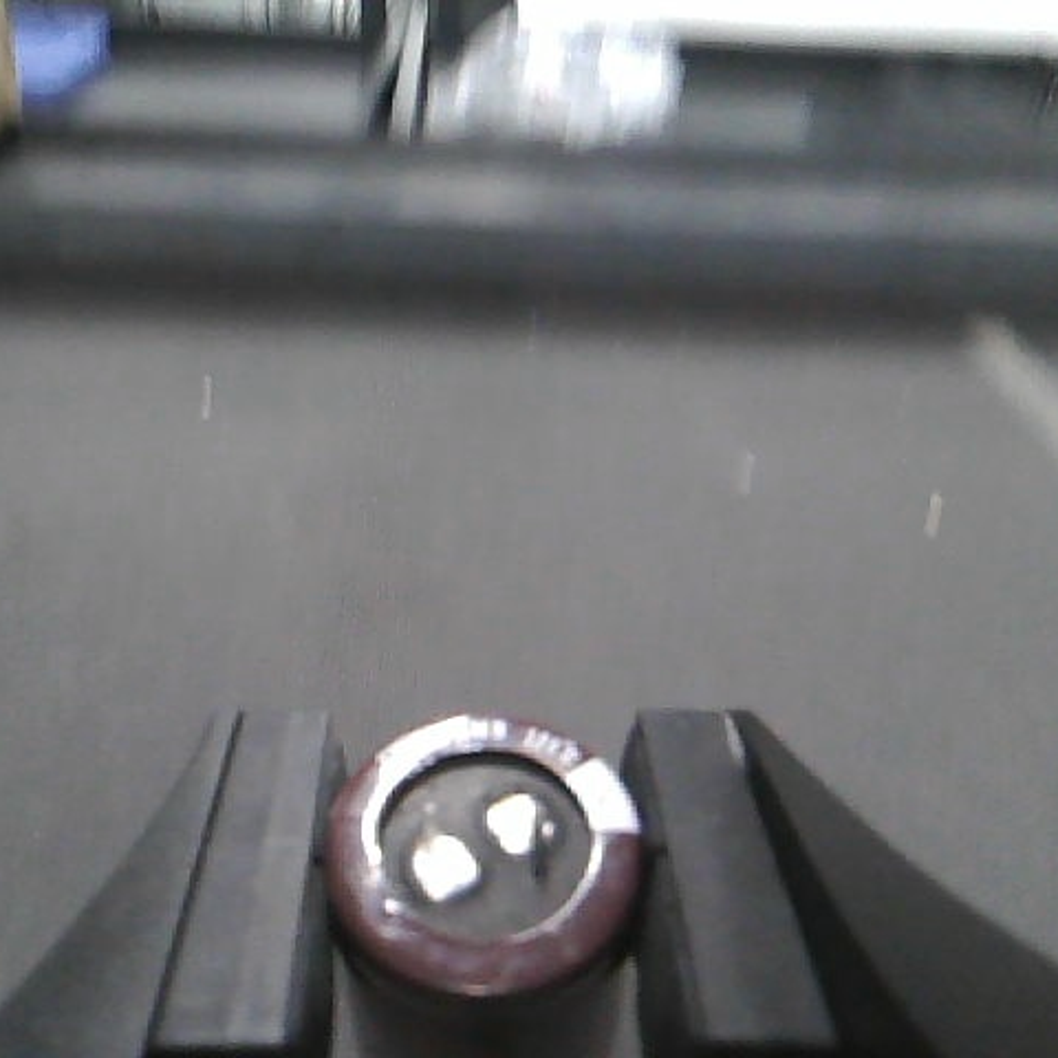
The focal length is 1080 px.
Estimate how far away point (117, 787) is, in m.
0.41
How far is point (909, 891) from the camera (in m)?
0.08
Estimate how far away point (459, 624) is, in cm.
49.1
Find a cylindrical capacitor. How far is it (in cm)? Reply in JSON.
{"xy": [486, 854], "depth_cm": 9.6}
